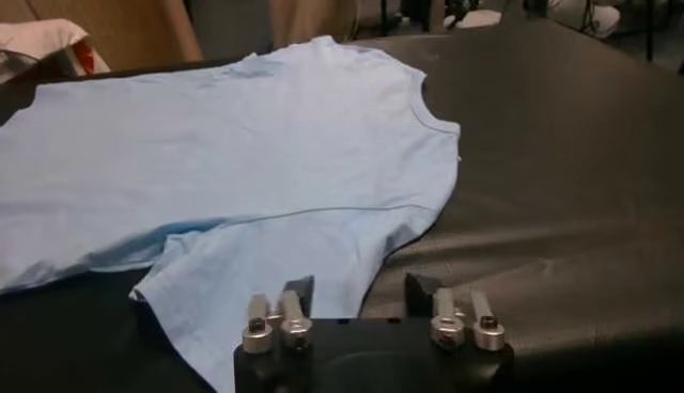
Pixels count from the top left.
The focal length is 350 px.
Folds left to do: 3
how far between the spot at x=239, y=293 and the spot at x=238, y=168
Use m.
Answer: 0.149 m
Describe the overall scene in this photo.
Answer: A light blue T-shirt lies spread out on a dark, slightly wrinkled surface, with one sleeve pointing toward the camera. A black gripper with metal fittings is visible at the bottom edge. The background is cluttered, with some brown shapes and a whitish item at the upper left.
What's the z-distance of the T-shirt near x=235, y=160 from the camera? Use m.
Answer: 0.362 m
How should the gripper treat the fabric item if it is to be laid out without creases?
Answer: Grip an edge and smooth it gently
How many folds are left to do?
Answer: 3 folds
